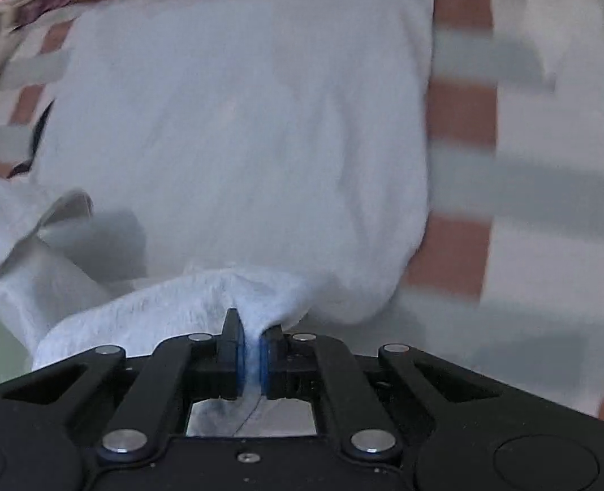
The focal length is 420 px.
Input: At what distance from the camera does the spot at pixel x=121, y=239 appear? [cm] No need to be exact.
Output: Maybe 42 cm.
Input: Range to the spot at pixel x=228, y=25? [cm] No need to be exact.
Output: That's 44 cm.
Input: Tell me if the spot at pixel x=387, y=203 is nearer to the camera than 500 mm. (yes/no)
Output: Yes.
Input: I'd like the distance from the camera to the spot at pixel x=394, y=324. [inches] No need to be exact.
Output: Looks like 13 in.
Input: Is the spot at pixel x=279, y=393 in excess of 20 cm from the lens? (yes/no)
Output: No.
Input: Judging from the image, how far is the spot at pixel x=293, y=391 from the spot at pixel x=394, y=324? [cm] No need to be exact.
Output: Around 25 cm.
